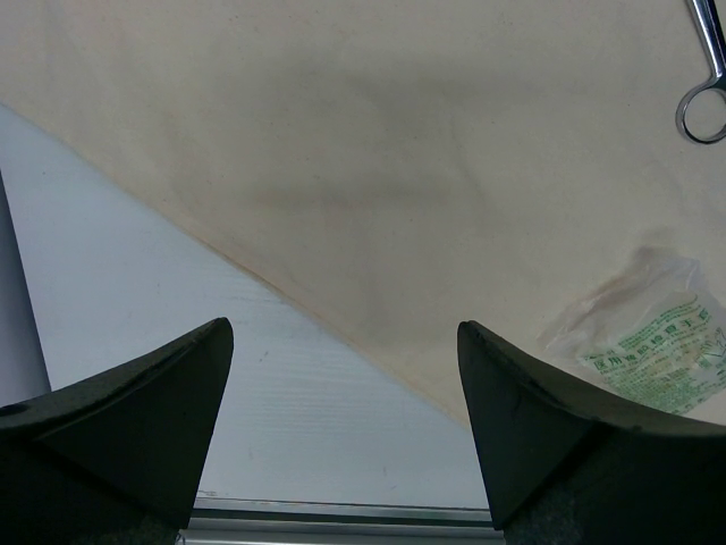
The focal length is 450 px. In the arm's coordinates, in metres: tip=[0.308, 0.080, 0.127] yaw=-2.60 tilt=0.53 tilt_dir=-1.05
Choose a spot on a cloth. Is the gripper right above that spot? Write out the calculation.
Cloth: at (420, 165)
Where the gripper would land: (352, 240)
Offset right in the image ≈ 0.036 m
Offset up in the image ≈ 0.041 m
Image right, in the arm's axes = (cos(yaw), sin(yaw)) = (cos(-2.60), sin(-2.60)) = (-0.857, -0.516)
Image up, in the arm's axes = (-sin(yaw), cos(yaw)) = (0.516, -0.857)
Move = offset right × image right + offset up × image up = 0.036 × (-0.857, -0.516) + 0.041 × (0.516, -0.857) = (-0.010, -0.054) m
Target = tip + move = (0.308, 0.080) + (-0.010, -0.054) = (0.298, 0.026) m
Distance to move = √((-0.010)² + (-0.054)²) = 0.055 m
Lined up (within 0.02 m)? 0.055 ≥ 0.02, so no
